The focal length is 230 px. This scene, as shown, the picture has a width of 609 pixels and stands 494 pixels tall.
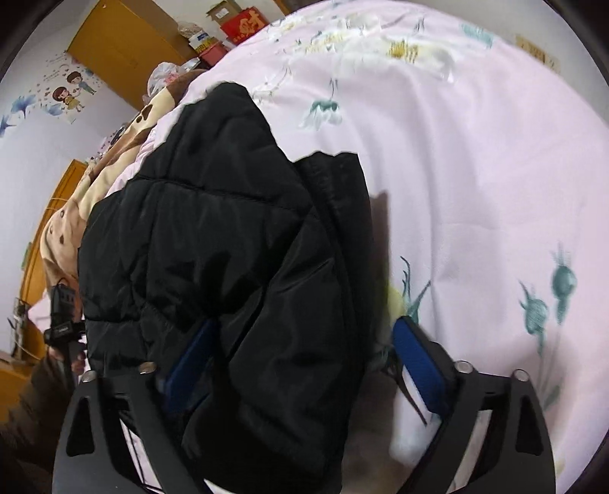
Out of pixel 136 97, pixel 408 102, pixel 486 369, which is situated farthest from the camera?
pixel 136 97

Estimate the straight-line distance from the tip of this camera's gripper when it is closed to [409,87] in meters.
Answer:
0.194

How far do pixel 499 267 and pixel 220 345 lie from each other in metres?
0.141

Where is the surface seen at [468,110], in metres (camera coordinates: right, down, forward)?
(0.106, -0.093, 0.100)

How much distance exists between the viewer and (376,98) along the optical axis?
17.4cm

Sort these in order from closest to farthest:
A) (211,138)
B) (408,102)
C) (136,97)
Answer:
(211,138), (408,102), (136,97)

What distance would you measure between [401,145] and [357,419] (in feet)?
0.609

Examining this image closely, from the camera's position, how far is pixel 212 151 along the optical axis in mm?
110

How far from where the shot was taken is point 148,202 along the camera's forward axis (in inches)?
4.83

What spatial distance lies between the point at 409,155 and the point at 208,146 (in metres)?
0.132

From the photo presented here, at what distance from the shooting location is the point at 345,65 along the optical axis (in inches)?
8.26

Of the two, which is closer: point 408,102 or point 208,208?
point 208,208

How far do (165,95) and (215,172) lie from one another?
102.8 centimetres

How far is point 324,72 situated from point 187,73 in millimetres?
927

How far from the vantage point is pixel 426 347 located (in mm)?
79

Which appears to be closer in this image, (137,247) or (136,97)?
(137,247)

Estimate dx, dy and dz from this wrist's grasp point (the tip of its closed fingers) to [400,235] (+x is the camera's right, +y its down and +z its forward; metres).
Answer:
(0.059, -0.049, 0.007)

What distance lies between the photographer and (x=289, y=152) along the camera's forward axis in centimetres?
22.2

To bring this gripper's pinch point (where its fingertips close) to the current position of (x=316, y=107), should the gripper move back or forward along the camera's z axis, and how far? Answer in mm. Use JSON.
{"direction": "forward", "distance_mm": 95}

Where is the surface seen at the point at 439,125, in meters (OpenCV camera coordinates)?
(0.092, -0.088, 0.122)

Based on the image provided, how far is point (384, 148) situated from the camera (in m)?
0.160

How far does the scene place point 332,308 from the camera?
9.3 cm

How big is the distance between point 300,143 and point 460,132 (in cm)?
15.4

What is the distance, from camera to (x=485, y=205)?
0.314 ft

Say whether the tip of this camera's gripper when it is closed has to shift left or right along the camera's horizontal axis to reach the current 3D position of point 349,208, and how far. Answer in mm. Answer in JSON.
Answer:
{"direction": "right", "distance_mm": 21}

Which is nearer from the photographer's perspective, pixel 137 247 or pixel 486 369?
pixel 486 369

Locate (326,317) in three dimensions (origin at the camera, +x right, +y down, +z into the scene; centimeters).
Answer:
(0.9, 2.5, 9.2)
